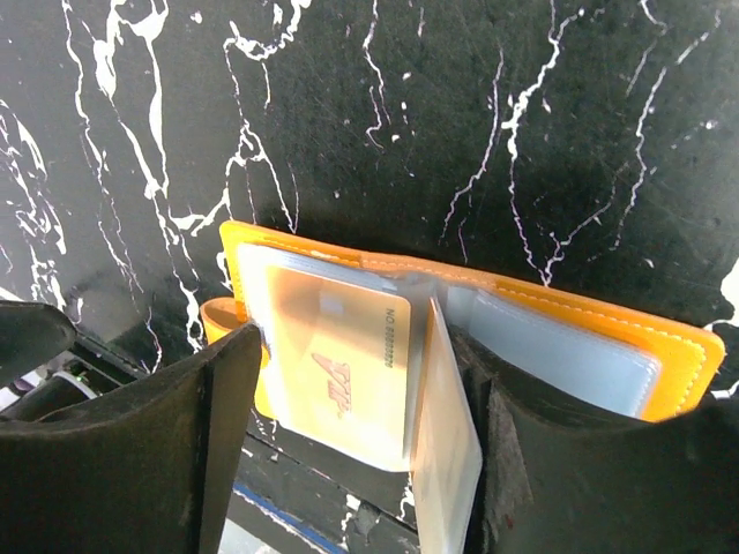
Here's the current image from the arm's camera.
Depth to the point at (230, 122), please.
I'd say 0.156 m.

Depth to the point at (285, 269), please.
I'd say 0.152 m.

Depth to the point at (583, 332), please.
I'd say 0.119 m.

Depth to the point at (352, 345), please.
I'd say 0.154 m.

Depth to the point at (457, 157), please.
I'd say 0.123 m.

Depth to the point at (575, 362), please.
I'd say 0.122 m.

